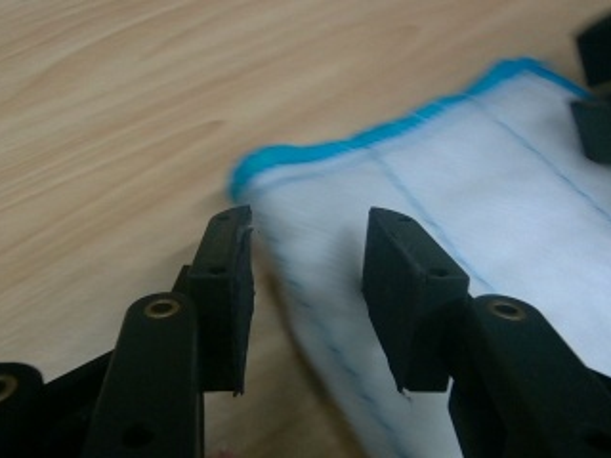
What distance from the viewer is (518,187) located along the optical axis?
134 mm

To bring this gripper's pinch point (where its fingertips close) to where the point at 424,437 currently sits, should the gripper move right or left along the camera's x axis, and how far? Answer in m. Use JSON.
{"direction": "right", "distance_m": 0.024}

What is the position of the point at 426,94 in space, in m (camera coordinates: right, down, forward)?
(0.046, -0.052, 0.163)

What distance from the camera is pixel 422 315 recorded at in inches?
2.84

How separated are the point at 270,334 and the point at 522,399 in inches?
2.75

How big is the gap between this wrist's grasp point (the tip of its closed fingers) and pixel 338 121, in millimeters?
62

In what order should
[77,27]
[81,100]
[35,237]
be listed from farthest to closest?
[77,27] > [81,100] > [35,237]

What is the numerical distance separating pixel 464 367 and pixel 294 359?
0.170 ft

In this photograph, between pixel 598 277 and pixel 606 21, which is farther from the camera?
pixel 606 21

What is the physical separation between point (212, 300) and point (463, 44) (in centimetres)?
16.4

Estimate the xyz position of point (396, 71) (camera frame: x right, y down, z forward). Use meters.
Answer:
(0.036, -0.063, 0.169)

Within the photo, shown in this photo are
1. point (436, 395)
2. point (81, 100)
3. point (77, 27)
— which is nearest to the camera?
point (436, 395)

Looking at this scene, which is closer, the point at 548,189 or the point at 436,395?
the point at 436,395

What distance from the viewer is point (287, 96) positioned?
0.515ft

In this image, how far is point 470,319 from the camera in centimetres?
6.8

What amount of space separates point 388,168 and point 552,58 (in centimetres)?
10.3

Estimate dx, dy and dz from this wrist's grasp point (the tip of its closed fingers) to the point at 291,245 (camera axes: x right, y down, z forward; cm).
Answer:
(-0.4, -0.4, -1.0)

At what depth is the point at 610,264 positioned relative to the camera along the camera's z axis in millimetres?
123

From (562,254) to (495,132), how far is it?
4.7cm

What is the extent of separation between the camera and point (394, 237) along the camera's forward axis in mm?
84

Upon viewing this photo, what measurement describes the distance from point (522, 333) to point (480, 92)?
0.118 meters

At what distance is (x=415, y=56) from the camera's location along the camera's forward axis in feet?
0.570

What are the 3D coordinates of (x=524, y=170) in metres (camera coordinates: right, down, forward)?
(0.069, -0.019, 0.138)

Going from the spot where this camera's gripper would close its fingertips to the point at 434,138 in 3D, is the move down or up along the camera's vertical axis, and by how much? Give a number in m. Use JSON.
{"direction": "up", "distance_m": 0.038}

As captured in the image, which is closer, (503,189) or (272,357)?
(272,357)

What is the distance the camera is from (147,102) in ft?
0.493

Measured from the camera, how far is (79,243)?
0.120 metres
